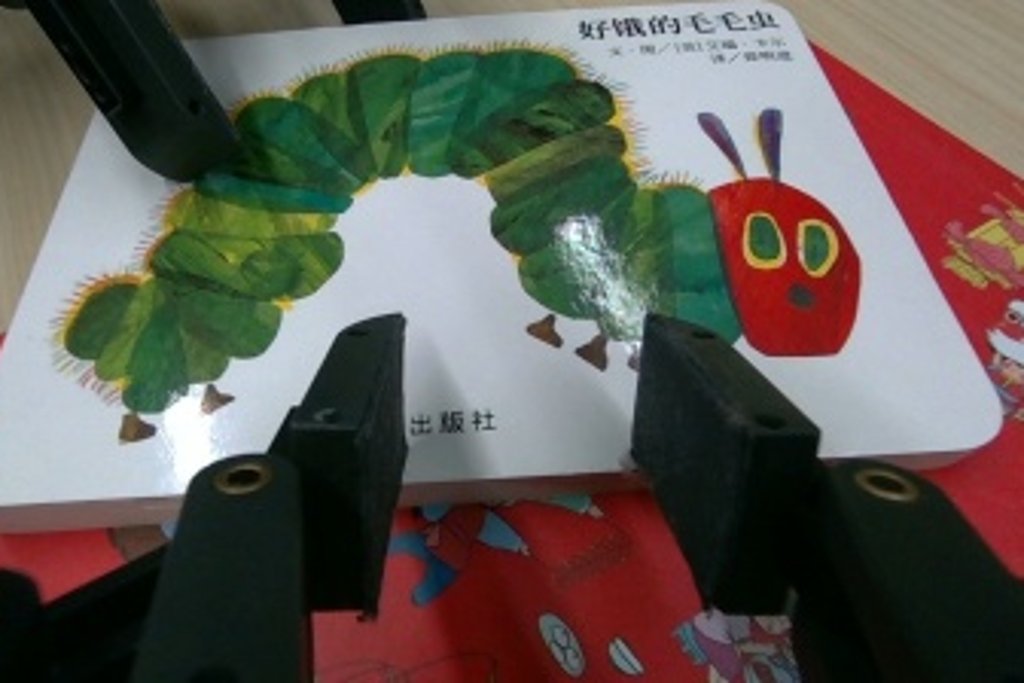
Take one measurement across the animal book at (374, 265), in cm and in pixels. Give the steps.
True span ≈ 16.8 cm
Opposite edges: (26, 290), (907, 229)
Span in the image = √((907 − 26)² + (290 − 229)²) = 883 px
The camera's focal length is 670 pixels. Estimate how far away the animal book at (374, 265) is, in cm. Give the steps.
Depth = focal length × true span / span in the image = 670 × 16.8 / 883 = 12.7 cm
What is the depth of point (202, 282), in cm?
12.4
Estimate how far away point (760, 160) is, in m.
0.137
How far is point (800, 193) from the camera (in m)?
0.130
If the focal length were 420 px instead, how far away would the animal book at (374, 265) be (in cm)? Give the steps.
Depth = focal length × true span / span in the image = 420 × 16.8 / 883 = 8.0 cm
